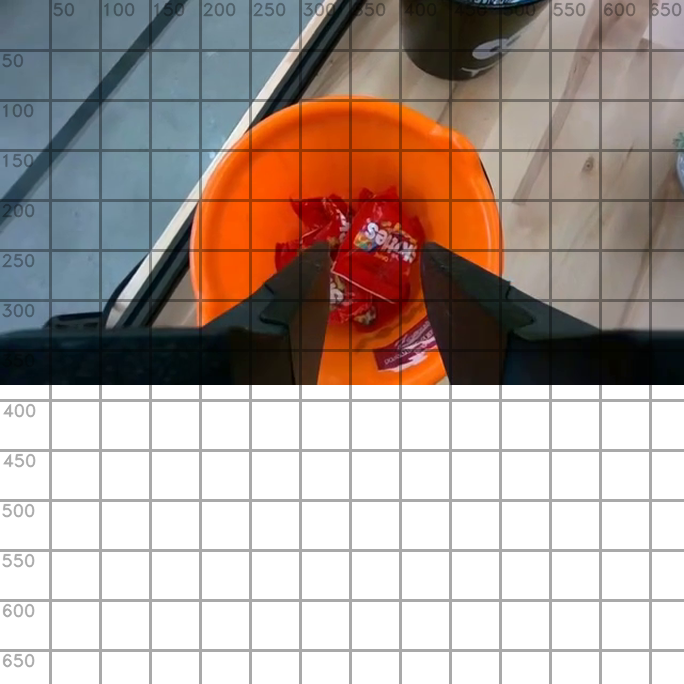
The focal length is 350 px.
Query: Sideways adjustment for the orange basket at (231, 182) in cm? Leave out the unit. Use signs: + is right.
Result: -7.8
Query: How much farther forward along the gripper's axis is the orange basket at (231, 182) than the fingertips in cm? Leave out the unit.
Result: 9.8
